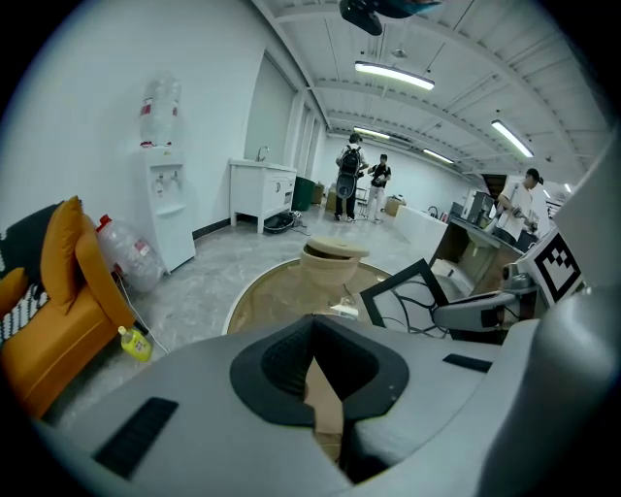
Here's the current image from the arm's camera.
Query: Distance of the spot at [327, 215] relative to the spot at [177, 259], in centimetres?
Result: Roughly 269.8 centimetres in a straight line.
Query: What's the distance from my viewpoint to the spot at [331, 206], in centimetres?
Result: 359.2 centimetres from the camera.
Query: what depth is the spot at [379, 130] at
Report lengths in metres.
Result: Its depth is about 3.781 metres.
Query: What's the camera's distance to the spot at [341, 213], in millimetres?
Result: Looks like 2860 millimetres.
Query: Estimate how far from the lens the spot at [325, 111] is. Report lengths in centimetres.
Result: Approximately 336.3 centimetres.
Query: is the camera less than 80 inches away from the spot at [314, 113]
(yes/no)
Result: No
